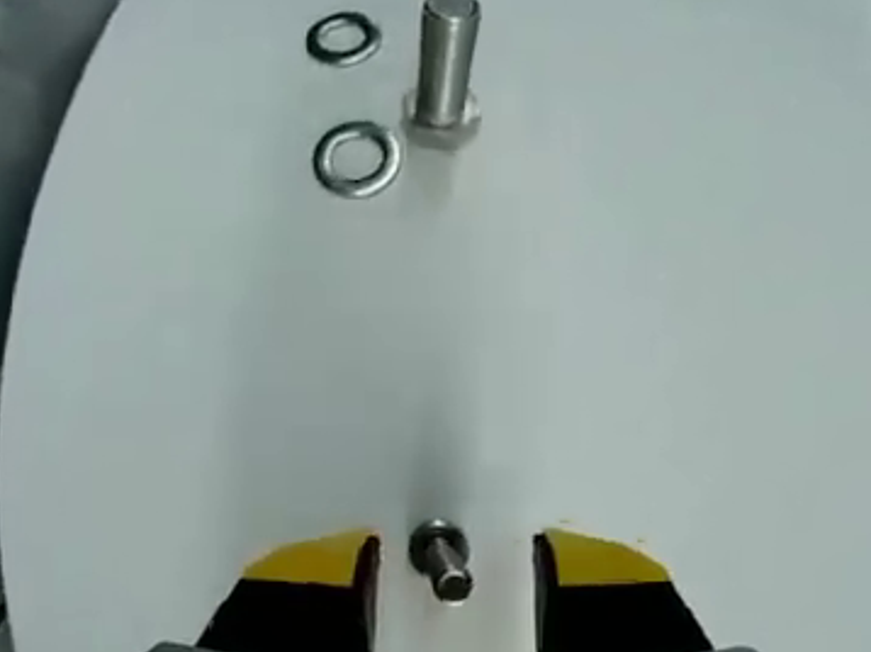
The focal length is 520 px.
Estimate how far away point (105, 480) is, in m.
0.164
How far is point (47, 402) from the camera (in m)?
0.170
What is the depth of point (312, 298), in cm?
18.9
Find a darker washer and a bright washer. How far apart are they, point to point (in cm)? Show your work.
Darker washer: at (344, 37), depth: about 22.5 cm
Bright washer: at (358, 159), depth: about 20.6 cm
Offset in the image plane: about 7.2 cm
Depth offset = 22.5 - 20.6 = 1.9 cm
Straight-line distance = sqrt(offset in the image plane^2 + depth offset^2) = sqrt(7.2^2 + 1.9^2) = 7.4 cm
